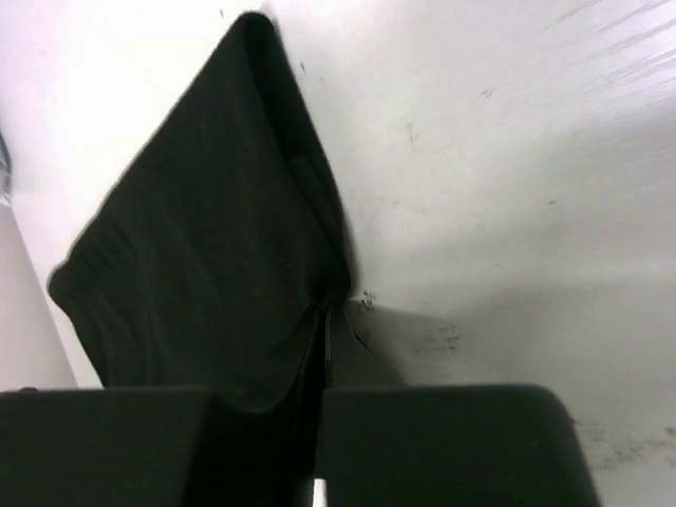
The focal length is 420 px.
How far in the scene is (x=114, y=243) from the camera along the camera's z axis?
27.5 cm

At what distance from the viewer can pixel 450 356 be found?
4.87 inches

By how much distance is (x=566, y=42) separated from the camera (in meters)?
0.082

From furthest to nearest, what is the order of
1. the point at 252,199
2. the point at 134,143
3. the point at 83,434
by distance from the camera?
the point at 134,143 > the point at 252,199 > the point at 83,434

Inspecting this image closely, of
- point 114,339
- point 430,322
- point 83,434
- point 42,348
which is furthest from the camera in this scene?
point 42,348

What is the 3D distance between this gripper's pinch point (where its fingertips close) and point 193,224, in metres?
0.089

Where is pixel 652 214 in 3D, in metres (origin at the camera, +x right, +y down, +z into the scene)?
(0.061, -0.008, 0.080)

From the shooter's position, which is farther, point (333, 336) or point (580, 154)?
point (333, 336)

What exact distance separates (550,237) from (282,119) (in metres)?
0.093

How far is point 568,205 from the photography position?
0.294 ft

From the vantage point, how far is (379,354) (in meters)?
0.145

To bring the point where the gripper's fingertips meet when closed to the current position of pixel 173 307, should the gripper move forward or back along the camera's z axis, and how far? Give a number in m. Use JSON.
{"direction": "forward", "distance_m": 0.084}

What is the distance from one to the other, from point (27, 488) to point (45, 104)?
422mm

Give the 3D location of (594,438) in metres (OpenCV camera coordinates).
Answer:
(0.062, 0.044, 0.100)

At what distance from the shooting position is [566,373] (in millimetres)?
100

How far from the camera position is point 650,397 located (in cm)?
8.9

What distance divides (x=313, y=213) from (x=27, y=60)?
1.211 feet

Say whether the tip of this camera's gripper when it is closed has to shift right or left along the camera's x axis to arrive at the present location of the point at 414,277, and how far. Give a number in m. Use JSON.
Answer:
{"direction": "right", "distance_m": 0.027}

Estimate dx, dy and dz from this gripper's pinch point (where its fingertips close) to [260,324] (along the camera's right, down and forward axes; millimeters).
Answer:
(-29, 10, 28)

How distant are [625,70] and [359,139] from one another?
0.222 ft

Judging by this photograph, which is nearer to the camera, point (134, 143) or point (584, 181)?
point (584, 181)

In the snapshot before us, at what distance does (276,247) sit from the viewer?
15.8cm

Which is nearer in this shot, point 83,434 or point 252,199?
point 83,434

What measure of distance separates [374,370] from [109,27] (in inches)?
9.55

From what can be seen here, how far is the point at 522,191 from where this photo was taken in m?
0.096

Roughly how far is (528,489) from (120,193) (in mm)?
267

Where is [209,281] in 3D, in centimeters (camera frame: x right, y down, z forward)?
(-6.3, 1.2, 20.0)
